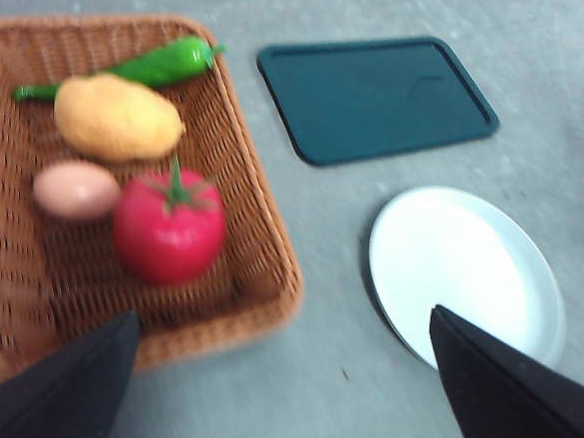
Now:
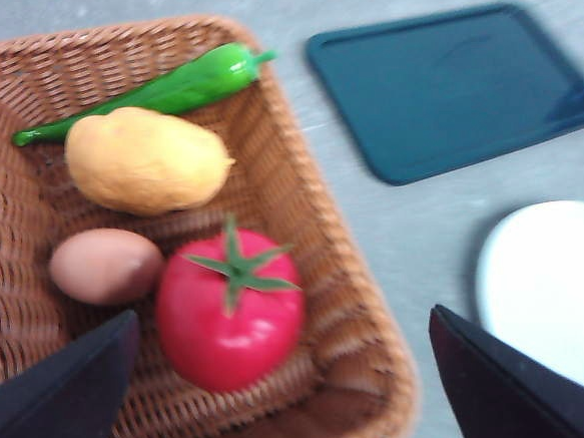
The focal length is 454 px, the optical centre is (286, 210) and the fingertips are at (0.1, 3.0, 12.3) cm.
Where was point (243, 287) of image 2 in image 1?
[180, 204]
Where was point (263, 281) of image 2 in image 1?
[196, 202]
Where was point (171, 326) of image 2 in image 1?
[123, 229]
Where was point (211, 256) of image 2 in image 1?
[158, 182]
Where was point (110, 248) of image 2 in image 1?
[82, 176]
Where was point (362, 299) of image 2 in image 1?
[269, 230]
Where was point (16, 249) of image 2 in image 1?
[7, 172]
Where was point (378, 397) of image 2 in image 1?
[271, 294]
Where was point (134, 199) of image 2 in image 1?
[104, 144]
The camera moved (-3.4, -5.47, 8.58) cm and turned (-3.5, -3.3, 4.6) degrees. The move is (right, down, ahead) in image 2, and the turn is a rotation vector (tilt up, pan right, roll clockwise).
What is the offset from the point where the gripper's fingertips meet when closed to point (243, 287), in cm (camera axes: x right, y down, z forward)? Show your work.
Same point in image 1: (180, 204)
Lens distortion: small
With the camera's turn undone = (180, 204) rotated by (3.5, 3.3, -4.6) degrees = (206, 184)
Disparity in y = 184 - 287 = -103 px
Pixels from centre = 184 - 210 = -26 px
Depth = (focal length · move down - pixels from centre · move ahead) / disparity = (454 · (-5.47) - (-26) · 8.58) / (-103) = (-2483.38 - (-223.08)) / (-103) = -2260.3 / (-103) = 21.9 cm
Right of the camera = (x - centre x) · depth / focal length = (243 - 286) · 21.9 / 454 = -2.1 cm
Down from the camera = (y - centre y) · depth / focal length = (287 - 210) · 21.9 / 454 = 3.7 cm
Offset = (right, down, depth) - fingertips = (-2.1, 3.7, 21.9) - (0.1, 3.0, 12.3) = (-2.2, 0.7, 9.6) cm
Would closing now pinch that exact spot? no
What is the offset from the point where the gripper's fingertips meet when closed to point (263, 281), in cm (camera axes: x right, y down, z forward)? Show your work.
Same point in image 1: (196, 202)
Lens distortion: small
With the camera's turn undone = (196, 202) rotated by (3.5, 3.3, -4.6) degrees = (221, 181)
Disparity in y = 181 - 281 = -100 px
Pixels from centre = 181 - 210 = -29 px
Depth = (focal length · move down - pixels from centre · move ahead) / disparity = (454 · (-5.47) - (-29) · 8.58) / (-100) = (-2483.38 - (-248.82)) / (-100) = -2234.56 / (-100) = 22.3 cm
Right of the camera = (x - centre x) · depth / focal length = (263 - 286) · 22.3 / 454 = -1.1 cm
Down from the camera = (y - centre y) · depth / focal length = (281 - 210) · 22.3 / 454 = 3.5 cm
Offset = (right, down, depth) - fingertips = (-1.1, 3.5, 22.3) - (0.1, 3.0, 12.3) = (-1.2, 0.5, 10.0) cm
Would closing now pinch that exact spot? no
